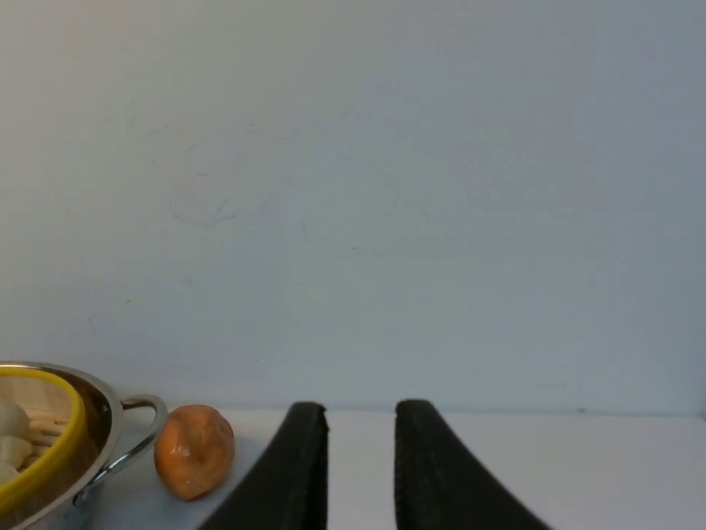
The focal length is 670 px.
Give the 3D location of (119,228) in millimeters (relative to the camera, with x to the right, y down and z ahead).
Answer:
(-211, -33, 602)

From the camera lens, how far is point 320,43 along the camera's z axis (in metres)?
0.530

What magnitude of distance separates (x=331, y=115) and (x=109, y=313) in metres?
0.286

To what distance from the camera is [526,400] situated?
623 mm

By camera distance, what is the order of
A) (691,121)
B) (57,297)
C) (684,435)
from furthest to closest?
(57,297) → (684,435) → (691,121)

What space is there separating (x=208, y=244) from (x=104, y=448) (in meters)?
0.204

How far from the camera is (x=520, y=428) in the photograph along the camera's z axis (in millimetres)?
601

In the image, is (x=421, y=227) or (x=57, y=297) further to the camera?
(x=57, y=297)

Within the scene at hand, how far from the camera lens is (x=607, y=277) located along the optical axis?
1.883ft

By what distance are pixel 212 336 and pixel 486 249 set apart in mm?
268

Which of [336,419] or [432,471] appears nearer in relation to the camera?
[432,471]

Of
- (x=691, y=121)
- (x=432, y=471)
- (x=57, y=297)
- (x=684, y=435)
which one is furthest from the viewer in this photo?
(x=57, y=297)

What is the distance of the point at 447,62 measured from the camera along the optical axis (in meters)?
0.526

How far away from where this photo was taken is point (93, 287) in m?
0.626

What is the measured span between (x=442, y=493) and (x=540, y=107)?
1.614 feet

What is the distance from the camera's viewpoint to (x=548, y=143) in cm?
54.0

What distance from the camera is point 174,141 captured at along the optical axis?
0.569 meters

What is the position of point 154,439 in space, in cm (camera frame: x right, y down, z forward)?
(-14.2, 12.4, 47.3)

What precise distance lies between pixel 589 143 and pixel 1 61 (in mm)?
488

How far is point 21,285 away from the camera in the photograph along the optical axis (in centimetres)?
63.3

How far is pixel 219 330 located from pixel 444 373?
0.708 ft

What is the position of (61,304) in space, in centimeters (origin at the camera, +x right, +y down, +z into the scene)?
(-27.9, 3.8, 63.6)

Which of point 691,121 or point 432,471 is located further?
point 691,121
